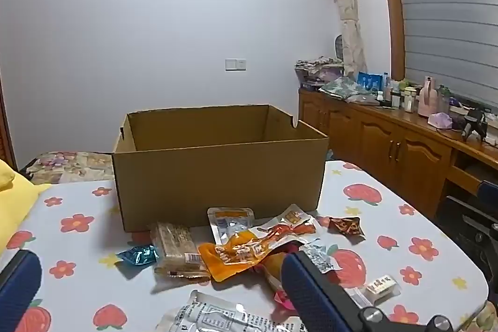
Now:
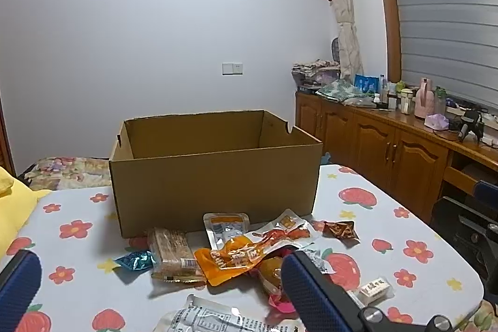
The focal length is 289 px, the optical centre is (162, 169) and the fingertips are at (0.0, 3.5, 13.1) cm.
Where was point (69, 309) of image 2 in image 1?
[69, 305]
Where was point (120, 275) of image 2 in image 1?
[122, 269]
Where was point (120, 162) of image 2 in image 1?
[123, 154]
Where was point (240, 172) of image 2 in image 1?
[245, 166]
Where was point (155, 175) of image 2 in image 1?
[158, 168]
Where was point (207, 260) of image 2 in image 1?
[211, 255]
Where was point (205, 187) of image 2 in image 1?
[209, 180]
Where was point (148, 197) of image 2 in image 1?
[151, 190]
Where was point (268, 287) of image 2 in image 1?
[274, 283]
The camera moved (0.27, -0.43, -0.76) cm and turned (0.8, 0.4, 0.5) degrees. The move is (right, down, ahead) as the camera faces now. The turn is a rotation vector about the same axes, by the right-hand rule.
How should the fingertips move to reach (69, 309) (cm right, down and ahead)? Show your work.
Match in image 1: (69, 305)
Lens distortion: too large to triangulate
Estimated depth ~ 28.7 cm
Right of the camera ~ -10.5 cm
Down from the camera ~ 15.9 cm
From the fingertips = (right, down, depth) - fingertips = (-10.5, 15.9, 28.7) - (0.0, 3.5, 13.1) = (-10.5, 12.4, 15.6) cm
Between the fingers? no
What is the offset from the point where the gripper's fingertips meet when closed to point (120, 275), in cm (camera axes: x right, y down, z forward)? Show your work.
Match in image 1: (122, 269)
Lens distortion: small
Without the rotation = (122, 269) rotated by (-0.8, -0.4, -0.5) degrees = (121, 274)
Shift in x = 121 - 120 = 1 px, too small to triangulate
Estimated depth ~ 34.0 cm
Right of the camera ~ -5.2 cm
Down from the camera ~ 13.2 cm
From the fingertips = (right, down, depth) - fingertips = (-5.2, 13.2, 34.0) - (0.0, 3.5, 13.1) = (-5.2, 9.7, 20.9) cm
Between the fingers? no
